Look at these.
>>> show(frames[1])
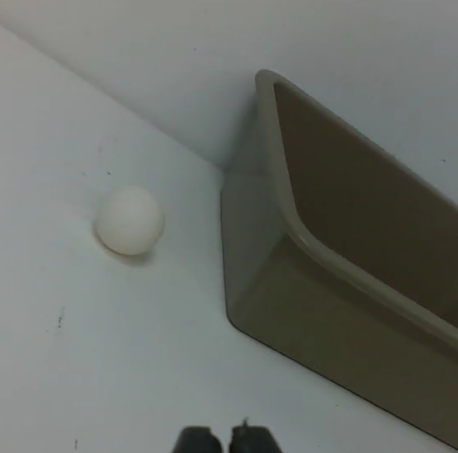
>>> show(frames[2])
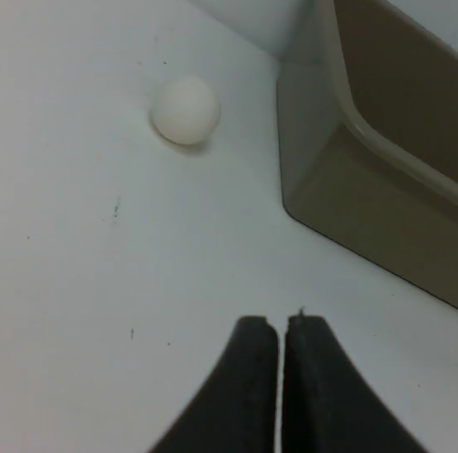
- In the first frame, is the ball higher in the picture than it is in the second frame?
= no
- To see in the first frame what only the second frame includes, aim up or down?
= down
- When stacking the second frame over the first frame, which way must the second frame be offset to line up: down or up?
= down
